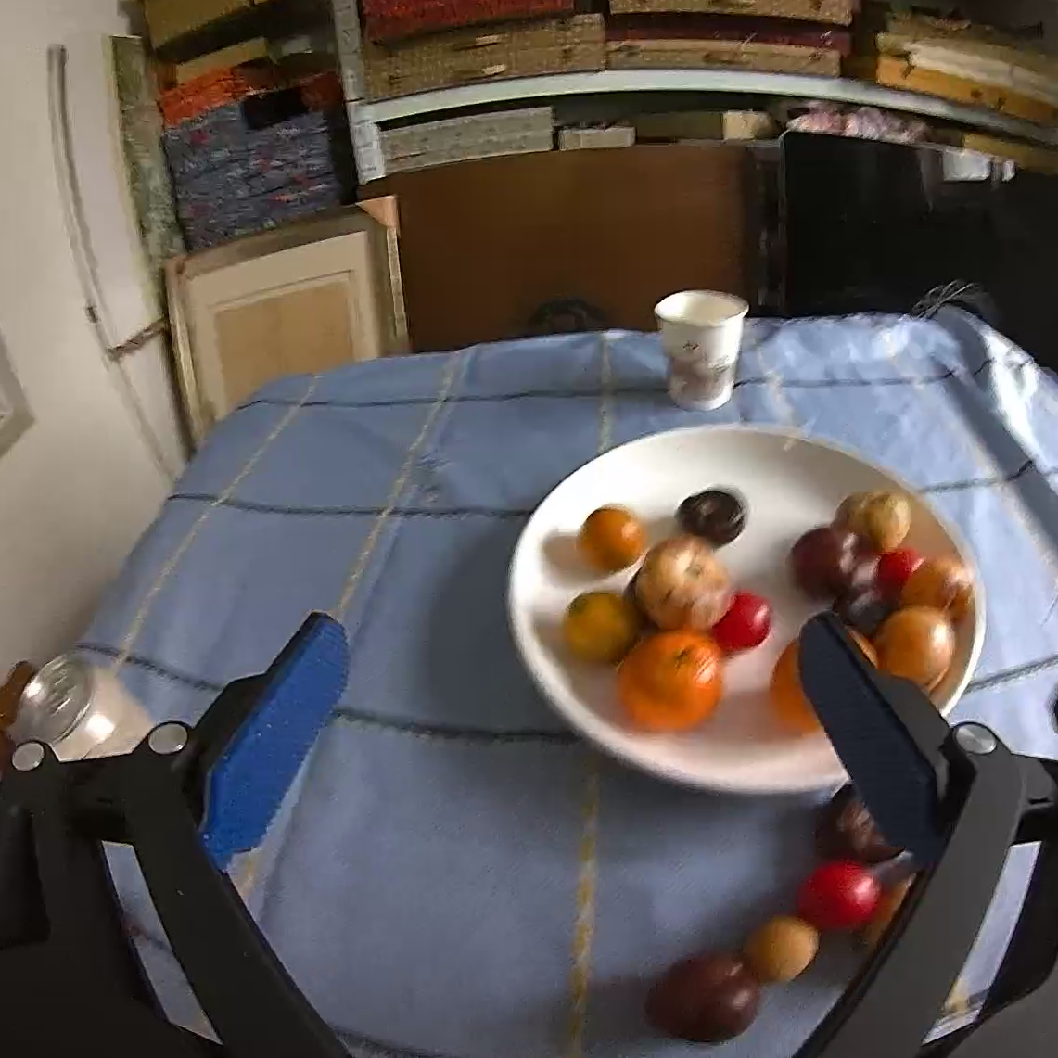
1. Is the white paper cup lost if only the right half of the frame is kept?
no
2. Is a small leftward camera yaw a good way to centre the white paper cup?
no
